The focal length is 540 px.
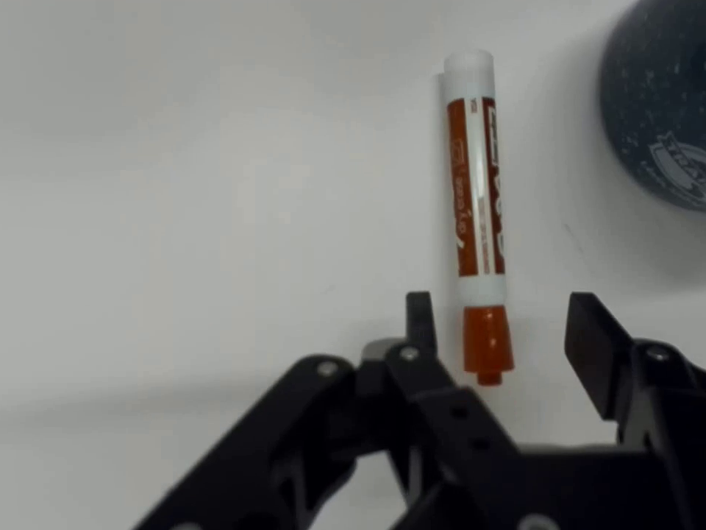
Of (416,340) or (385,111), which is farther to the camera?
(385,111)

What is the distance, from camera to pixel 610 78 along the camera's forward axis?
0.614 feet

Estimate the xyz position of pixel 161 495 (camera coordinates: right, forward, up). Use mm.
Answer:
(-77, 227, -94)

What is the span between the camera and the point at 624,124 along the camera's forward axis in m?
0.182

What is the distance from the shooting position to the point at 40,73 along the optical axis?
22.1 cm

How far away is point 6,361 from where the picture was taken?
0.754 feet

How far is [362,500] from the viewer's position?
8.69 inches

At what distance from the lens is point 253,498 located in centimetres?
8.5

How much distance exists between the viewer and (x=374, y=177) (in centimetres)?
21.1

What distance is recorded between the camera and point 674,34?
5.50 inches

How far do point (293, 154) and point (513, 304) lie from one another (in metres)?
0.105

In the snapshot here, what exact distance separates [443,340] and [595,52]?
0.126m

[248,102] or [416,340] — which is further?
[248,102]

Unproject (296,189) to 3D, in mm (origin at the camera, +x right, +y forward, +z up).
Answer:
(-22, 215, 30)

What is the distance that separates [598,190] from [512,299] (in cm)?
5.4

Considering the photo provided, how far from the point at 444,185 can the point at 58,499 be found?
203mm

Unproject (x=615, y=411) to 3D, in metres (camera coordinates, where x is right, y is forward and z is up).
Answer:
(0.065, 0.129, -0.037)

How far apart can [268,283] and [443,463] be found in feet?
0.472

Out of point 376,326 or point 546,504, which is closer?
point 546,504

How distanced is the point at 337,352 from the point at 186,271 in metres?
0.068

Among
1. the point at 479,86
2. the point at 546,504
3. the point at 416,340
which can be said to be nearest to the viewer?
the point at 546,504

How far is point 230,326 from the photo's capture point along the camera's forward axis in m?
0.221

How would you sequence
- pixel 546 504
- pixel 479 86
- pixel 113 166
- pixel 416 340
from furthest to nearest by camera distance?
pixel 113 166, pixel 479 86, pixel 416 340, pixel 546 504
